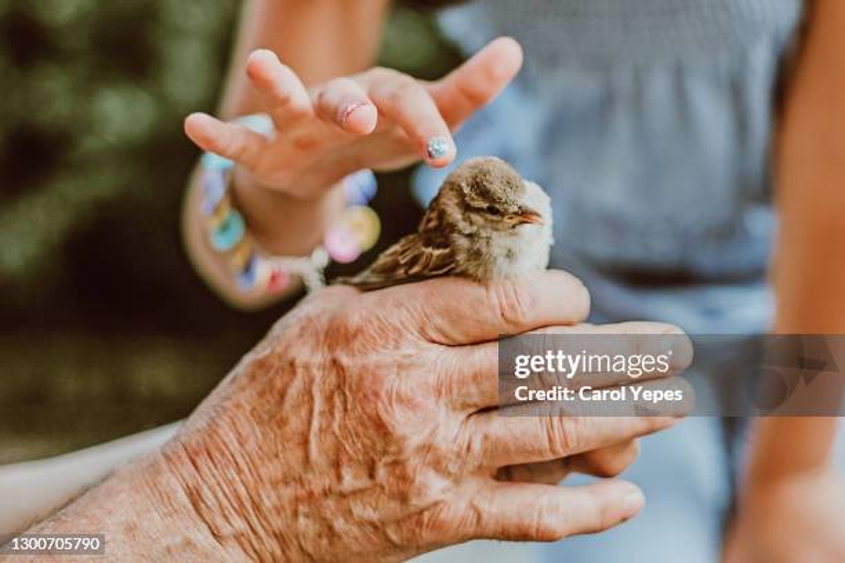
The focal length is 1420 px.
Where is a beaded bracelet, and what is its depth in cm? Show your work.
Pixel: (267, 264)
Opposite edges: (202, 213), (374, 243)
Apparent size = √((374 - 202)² + (243 - 213)²) = 175 px
Real size ≈ 5.5 cm
Distance from the camera = focal length × real size / apparent size = 1420 × 5.5 / 175 = 44.6 cm
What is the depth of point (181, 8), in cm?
55.3
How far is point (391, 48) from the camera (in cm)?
51.6
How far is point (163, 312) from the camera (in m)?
0.603
